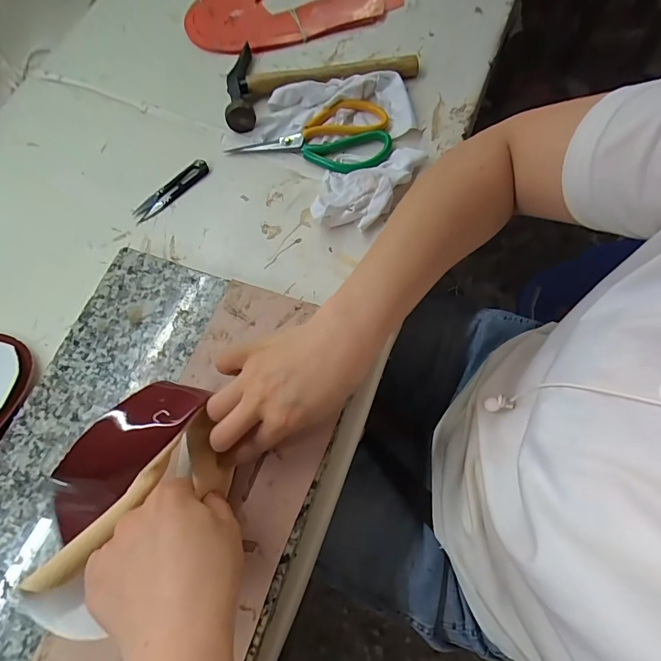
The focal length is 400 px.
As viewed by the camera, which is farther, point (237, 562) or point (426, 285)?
point (426, 285)

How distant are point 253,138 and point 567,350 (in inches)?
16.04

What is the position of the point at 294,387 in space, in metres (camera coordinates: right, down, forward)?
(-0.025, 0.040, 0.274)

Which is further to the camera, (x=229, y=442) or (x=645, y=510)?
(x=229, y=442)

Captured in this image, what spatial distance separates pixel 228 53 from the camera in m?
0.529

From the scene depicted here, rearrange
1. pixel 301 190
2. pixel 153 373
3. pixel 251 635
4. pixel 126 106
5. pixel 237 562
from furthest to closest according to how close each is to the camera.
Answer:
pixel 126 106 → pixel 301 190 → pixel 153 373 → pixel 251 635 → pixel 237 562

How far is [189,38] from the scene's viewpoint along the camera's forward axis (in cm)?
54.9

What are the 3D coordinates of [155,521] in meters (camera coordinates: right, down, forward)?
(-0.097, 0.106, 0.220)

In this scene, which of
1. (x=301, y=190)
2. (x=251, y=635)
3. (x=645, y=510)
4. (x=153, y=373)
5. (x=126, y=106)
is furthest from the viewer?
(x=126, y=106)

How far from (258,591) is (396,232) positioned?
0.957 feet

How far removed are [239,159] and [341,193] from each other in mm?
141

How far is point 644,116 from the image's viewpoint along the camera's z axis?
232 mm

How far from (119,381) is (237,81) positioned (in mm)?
382

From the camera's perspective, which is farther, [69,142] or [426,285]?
[69,142]

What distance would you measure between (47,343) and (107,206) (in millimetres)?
172

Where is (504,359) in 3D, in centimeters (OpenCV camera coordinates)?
(17.8, 2.9, 40.3)

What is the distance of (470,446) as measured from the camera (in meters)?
0.369

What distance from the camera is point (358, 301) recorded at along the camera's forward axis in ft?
0.980

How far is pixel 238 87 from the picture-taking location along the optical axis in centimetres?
48.2

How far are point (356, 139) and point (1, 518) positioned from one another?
50.8cm

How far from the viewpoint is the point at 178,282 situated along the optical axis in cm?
39.4

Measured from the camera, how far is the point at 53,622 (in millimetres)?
240

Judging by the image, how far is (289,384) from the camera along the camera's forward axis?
0.274 metres
